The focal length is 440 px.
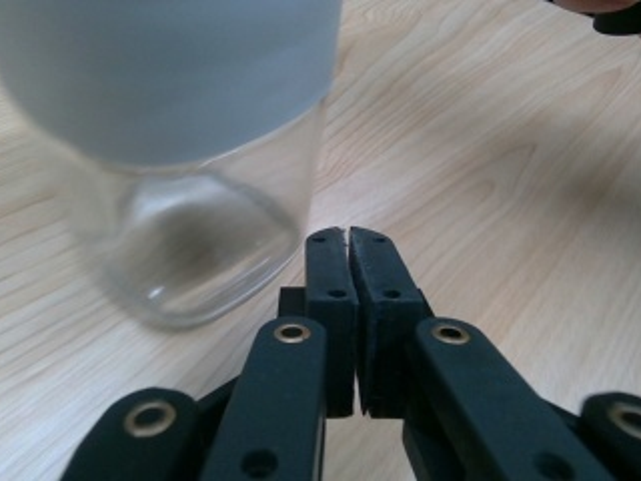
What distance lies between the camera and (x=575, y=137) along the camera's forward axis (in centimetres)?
33.2

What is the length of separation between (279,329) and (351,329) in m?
0.01

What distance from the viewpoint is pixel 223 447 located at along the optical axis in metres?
0.05

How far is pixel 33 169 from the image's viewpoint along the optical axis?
0.22 meters

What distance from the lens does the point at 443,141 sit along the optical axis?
304 mm

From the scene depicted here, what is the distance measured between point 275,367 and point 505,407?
3.2 cm

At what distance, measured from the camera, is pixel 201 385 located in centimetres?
17.6

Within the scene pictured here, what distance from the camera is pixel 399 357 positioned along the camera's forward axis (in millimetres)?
82

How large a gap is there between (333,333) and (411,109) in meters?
0.27

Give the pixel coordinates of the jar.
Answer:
[187, 231]

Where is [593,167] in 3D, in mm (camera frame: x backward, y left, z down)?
(-315, -194, -52)

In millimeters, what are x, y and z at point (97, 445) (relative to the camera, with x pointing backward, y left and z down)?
(-51, 27, 25)

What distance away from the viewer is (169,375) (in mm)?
172

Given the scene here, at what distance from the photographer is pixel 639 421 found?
2.32 inches

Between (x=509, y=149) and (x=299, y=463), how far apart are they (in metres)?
0.31
